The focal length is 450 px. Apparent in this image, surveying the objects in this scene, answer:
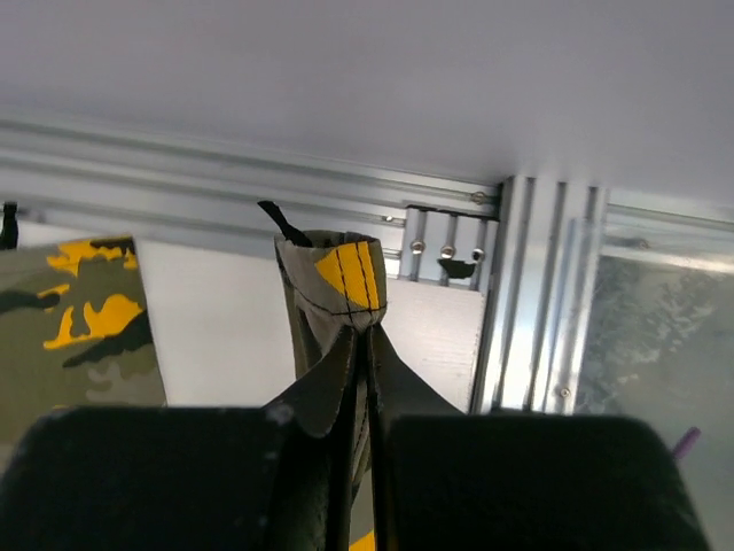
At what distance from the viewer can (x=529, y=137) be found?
300mm

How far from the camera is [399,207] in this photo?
0.424 m

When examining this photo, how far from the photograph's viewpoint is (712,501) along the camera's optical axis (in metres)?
0.430

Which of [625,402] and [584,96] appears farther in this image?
[625,402]

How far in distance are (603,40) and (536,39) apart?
0.026m

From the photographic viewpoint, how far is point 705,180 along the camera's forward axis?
1.145 feet

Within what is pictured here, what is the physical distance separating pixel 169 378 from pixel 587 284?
1.275ft

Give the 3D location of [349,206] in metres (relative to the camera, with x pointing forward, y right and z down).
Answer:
(0.419, -0.018, -0.064)

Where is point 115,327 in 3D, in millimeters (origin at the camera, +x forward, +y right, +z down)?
(384, -219, 45)

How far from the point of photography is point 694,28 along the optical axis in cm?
16.4

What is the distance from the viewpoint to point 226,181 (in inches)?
16.23

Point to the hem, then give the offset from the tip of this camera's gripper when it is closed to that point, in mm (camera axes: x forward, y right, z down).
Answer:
(344, 276), offset (-8, -5, -18)

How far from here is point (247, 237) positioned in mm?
409

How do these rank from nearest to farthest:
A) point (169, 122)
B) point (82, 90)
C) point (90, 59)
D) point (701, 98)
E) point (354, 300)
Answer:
point (354, 300)
point (701, 98)
point (90, 59)
point (82, 90)
point (169, 122)

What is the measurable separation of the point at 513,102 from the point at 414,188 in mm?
201

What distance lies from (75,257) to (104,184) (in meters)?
0.073

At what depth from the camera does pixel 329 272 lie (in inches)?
5.63

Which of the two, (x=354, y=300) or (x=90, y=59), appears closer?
(x=354, y=300)
